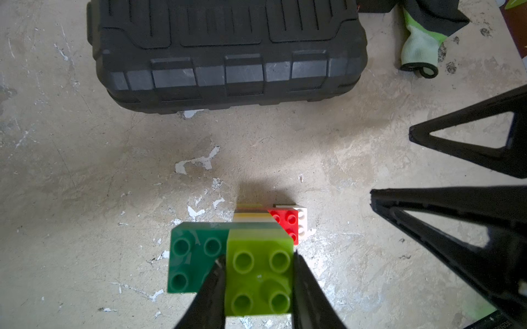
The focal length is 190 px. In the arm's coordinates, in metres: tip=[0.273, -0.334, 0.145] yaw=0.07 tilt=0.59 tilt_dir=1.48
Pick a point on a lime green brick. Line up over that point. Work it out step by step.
Lime green brick: pixel (259, 279)
Where the gripper would land: (261, 265)
Error right in the image ≈ -0.002 m
Error up in the image ≈ -0.001 m
Image right, in the arm's axes = (cos(yaw), sin(yaw)) = (cos(0.07), sin(0.07)) = (0.998, 0.070)
Image up, in the arm's axes = (-sin(yaw), cos(yaw)) = (-0.070, 0.998)
Move = error right · image right + error up · image up = -0.002 · (0.998, 0.070) + (-0.001) · (-0.070, 0.998) = (-0.002, -0.001) m
Target = tip + move = (0.273, -0.334) + (-0.002, -0.001) = (0.271, -0.335) m
Length of the move = √((-0.002)² + (-0.001)²) = 0.002 m
Already lined up (within 0.02 m)? 0.002 < 0.02, so yes
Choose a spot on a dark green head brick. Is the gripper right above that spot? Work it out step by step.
Dark green head brick: pixel (193, 256)
Where the gripper would land: (261, 265)
Error right in the image ≈ -0.036 m
Error up in the image ≈ 0.003 m
Image right, in the arm's axes = (cos(yaw), sin(yaw)) = (cos(0.07), sin(0.07)) = (0.998, 0.070)
Image up, in the arm's axes = (-sin(yaw), cos(yaw)) = (-0.070, 0.998)
Move = error right · image right + error up · image up = -0.036 · (0.998, 0.070) + 0.003 · (-0.070, 0.998) = (-0.036, 0.000) m
Target = tip + move = (0.273, -0.334) + (-0.036, 0.000) = (0.237, -0.334) m
Length of the move = √((-0.036)² + 0.000²) = 0.036 m
Lined up (within 0.02 m)? 0.036 ≥ 0.02, so no
